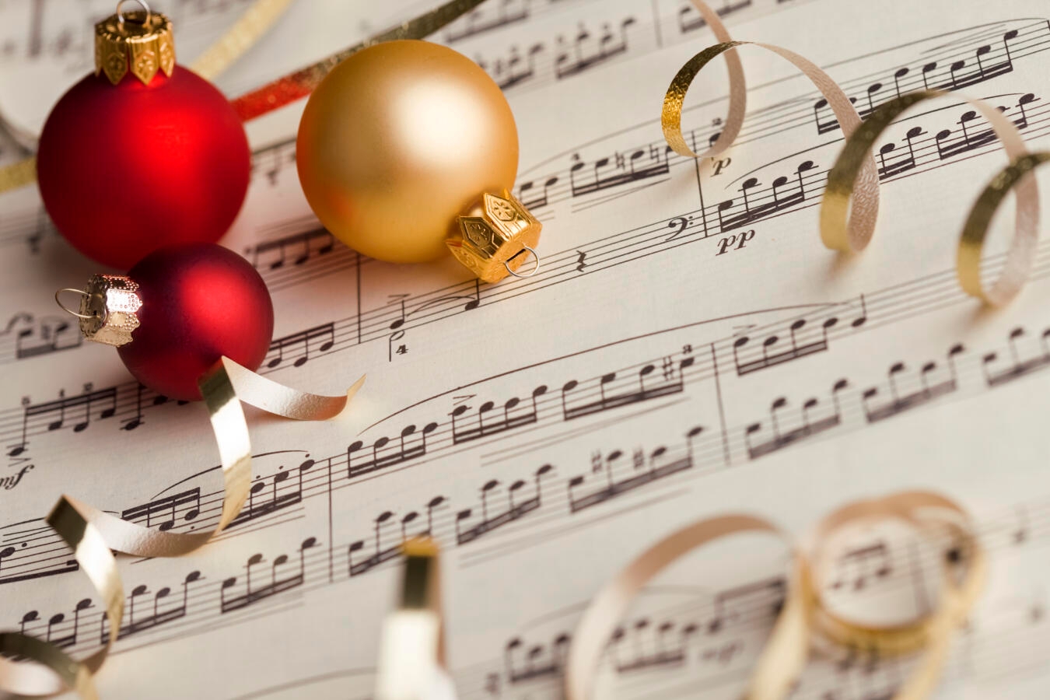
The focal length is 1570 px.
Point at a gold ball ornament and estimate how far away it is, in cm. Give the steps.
Location: (416, 159)
Endpoints: (330, 75), (521, 261)
Size in the image = √((521 − 330)² + (261 − 75)²) = 267 px
True size ≈ 3.7 cm
Distance from the camera = focal length × true size ÷ size in the image = 1570 × 3.7 ÷ 267 = 21.8 cm
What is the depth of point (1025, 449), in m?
0.19
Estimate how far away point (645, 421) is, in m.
0.20
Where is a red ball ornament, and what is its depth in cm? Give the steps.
Location: (141, 149)
Endpoints: (138, 260), (144, 12)
Size in the image = √((144 − 138)² + (260 − 12)²) = 248 px
True size ≈ 3.6 cm
Distance from the camera = focal length × true size ÷ size in the image = 1570 × 3.6 ÷ 248 = 22.8 cm
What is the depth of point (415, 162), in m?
0.21
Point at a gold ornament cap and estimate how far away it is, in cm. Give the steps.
Location: (495, 237)
Endpoints: (460, 261), (530, 212)
Size in the image = √((530 − 460)² + (261 − 212)²) = 85 px
True size ≈ 1.2 cm
Distance from the camera = focal length × true size ÷ size in the image = 1570 × 1.2 ÷ 85 = 22.2 cm
